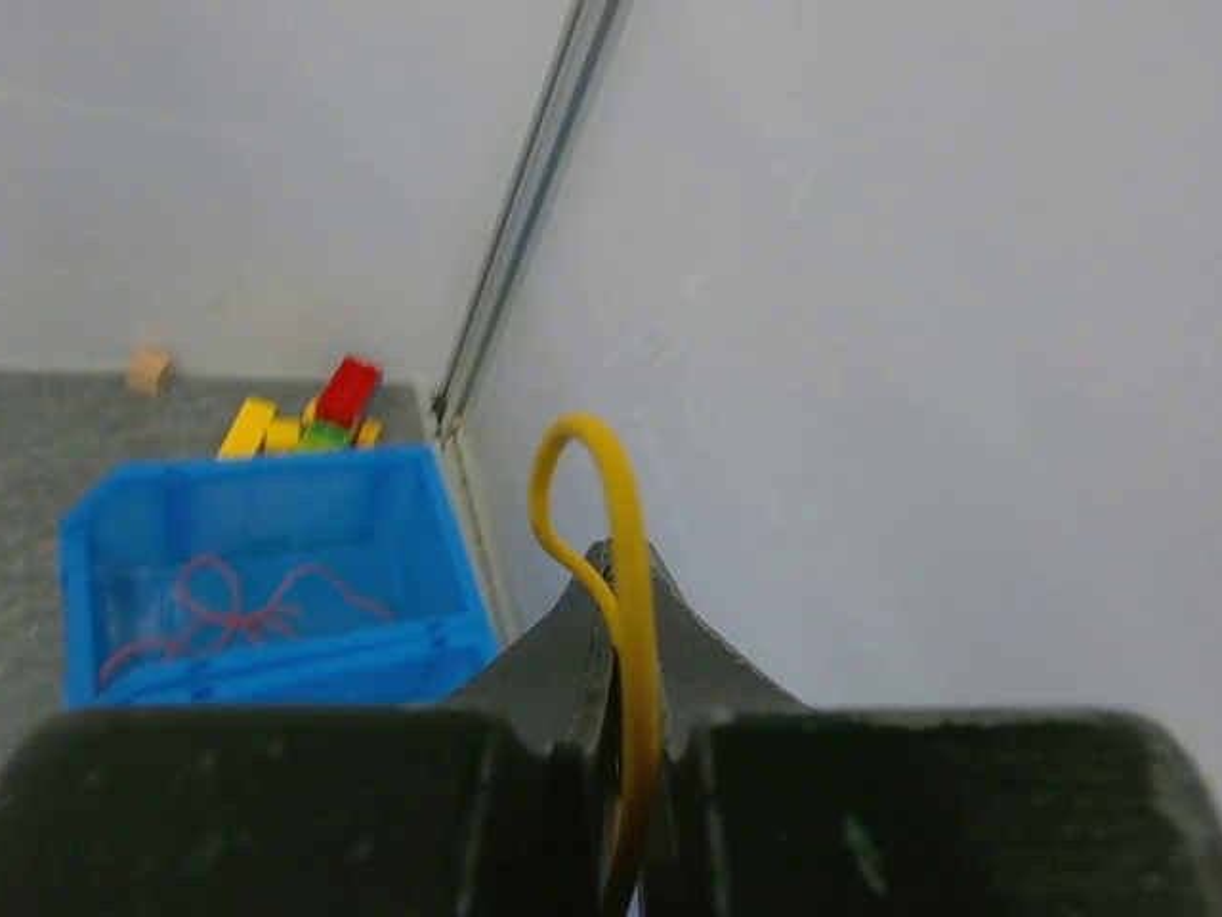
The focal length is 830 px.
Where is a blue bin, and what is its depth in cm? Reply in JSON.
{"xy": [272, 583], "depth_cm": 61.3}
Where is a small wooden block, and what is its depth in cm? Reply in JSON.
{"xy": [153, 362], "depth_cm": 67.3}
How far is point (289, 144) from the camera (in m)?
0.579
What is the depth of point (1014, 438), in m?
0.308
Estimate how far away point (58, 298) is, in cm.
61.5
